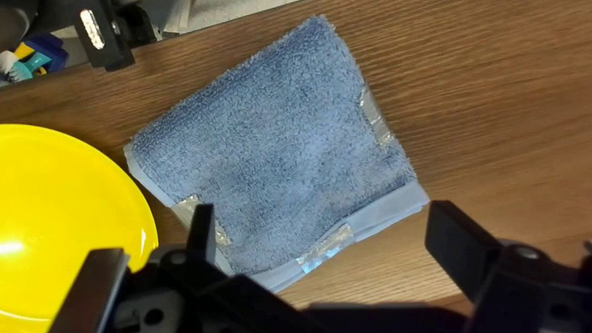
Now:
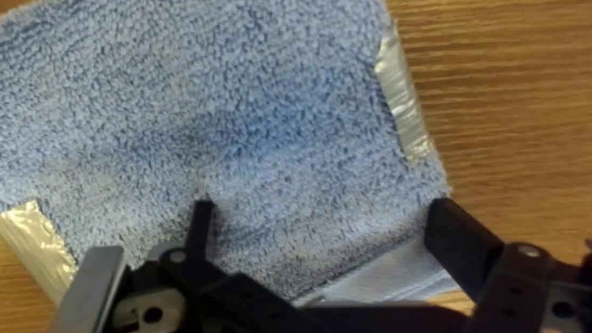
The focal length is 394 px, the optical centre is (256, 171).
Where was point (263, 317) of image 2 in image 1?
on the gripper
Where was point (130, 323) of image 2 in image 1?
on the gripper
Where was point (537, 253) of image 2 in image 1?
on the gripper
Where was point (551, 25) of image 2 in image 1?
out of view
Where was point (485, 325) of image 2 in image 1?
on the gripper
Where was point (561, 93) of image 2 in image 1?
out of view
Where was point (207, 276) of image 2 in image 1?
on the gripper
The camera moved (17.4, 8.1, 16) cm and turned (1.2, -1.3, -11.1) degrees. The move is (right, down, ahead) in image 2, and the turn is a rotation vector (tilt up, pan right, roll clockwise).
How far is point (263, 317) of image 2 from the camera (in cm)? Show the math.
Match in image 1: it moves with the camera, so can't triangulate
Estimated depth ≈ 8.3 cm
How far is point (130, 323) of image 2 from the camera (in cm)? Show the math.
Match in image 1: it moves with the camera, so can't triangulate
Estimated depth ≈ 11.0 cm
